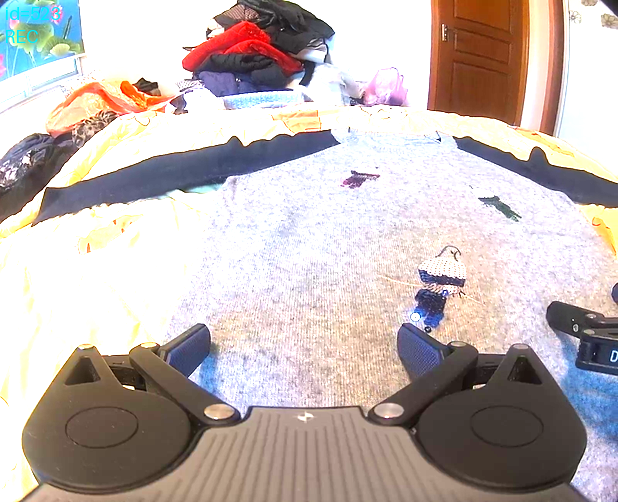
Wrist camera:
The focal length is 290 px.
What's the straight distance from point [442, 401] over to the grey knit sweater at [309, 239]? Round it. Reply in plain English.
A string stretched from point [442, 401] to the grey knit sweater at [309, 239] would measure 17 centimetres.
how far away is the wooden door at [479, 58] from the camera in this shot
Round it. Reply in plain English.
The wooden door at [479, 58] sits 153 centimetres from the camera.
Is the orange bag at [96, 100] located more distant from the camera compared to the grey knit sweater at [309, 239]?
Yep.
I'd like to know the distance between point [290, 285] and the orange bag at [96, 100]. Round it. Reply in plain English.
Measured in 3D, the distance from point [290, 285] to the orange bag at [96, 100] is 91 centimetres.
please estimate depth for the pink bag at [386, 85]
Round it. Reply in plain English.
The camera is separated from the pink bag at [386, 85] by 162 centimetres.
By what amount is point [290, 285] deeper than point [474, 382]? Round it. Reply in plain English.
From the viewpoint, point [290, 285] is farther than point [474, 382] by approximately 10 centimetres.
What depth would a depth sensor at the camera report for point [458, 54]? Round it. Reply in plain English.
From the lens, point [458, 54] is about 156 centimetres away.
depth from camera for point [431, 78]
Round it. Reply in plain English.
Point [431, 78] has a depth from the camera of 177 centimetres.
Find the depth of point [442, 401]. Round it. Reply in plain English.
The distance from the camera to point [442, 401] is 6 centimetres.
